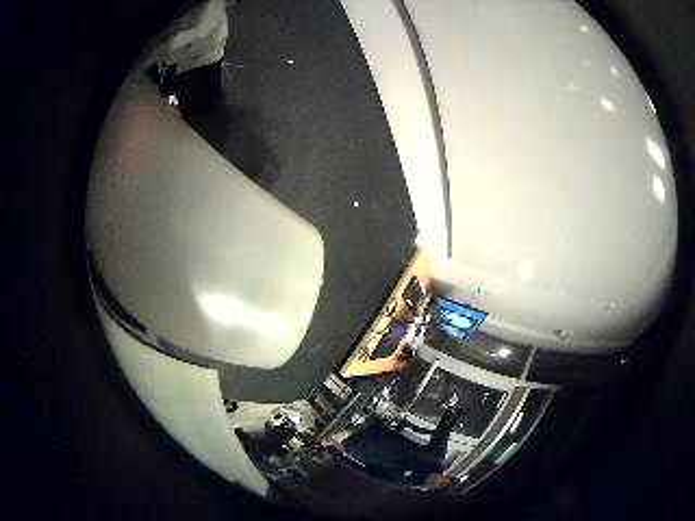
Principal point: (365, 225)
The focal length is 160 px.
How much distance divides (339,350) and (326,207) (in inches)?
19.14

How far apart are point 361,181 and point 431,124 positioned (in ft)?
0.939

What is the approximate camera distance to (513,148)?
33.8 cm

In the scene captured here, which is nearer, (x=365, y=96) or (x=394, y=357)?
(x=365, y=96)

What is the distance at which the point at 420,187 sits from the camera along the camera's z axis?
0.651m

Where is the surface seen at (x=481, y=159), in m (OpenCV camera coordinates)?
(0.326, -0.180, 0.424)

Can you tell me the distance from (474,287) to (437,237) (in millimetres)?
511

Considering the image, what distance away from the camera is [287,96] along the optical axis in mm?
243

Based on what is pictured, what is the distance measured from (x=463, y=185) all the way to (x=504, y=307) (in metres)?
1.056

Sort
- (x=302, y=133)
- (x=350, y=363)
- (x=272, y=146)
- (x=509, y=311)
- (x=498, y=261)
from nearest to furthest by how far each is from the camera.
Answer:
(x=272, y=146), (x=302, y=133), (x=350, y=363), (x=498, y=261), (x=509, y=311)

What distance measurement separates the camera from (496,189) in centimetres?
45.8

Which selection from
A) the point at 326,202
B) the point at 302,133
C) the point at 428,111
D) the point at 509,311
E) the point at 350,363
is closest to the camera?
the point at 302,133

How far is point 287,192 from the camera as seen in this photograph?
28.1 cm

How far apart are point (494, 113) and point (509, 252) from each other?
1.908ft

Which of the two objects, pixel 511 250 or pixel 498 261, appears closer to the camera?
pixel 511 250

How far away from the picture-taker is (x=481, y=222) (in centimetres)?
58.6

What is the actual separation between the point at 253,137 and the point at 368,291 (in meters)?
0.519

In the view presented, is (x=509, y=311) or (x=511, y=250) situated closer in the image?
(x=511, y=250)

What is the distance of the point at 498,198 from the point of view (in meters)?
0.473

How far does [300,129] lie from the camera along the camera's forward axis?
280 millimetres

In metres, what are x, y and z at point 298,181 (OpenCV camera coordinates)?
(-0.144, -0.073, 0.295)

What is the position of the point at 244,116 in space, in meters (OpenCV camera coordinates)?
(-0.209, -0.167, 0.192)

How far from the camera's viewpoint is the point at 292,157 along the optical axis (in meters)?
0.277
